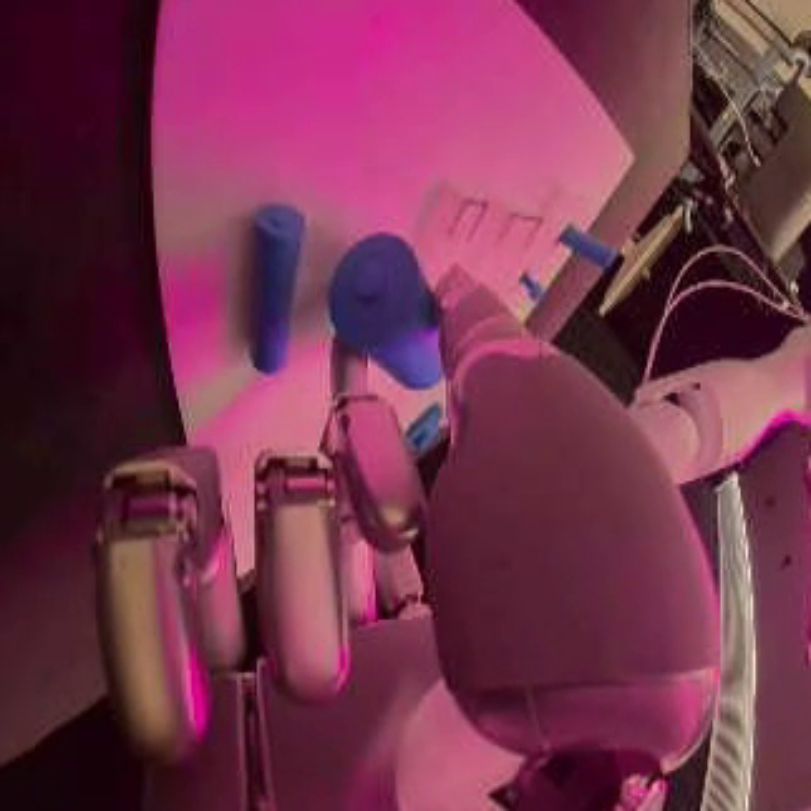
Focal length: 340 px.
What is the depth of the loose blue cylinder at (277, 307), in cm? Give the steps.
Real size ≈ 4.6 cm
Edges: (277, 205), (277, 368)
Apparent size = 368 − 205 = 163 px
Distance from the camera = focal length × real size / apparent size = 340 × 4.6 / 163 = 9.6 cm
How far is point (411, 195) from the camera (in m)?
0.128
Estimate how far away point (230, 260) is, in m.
0.090
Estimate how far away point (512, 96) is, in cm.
12.1
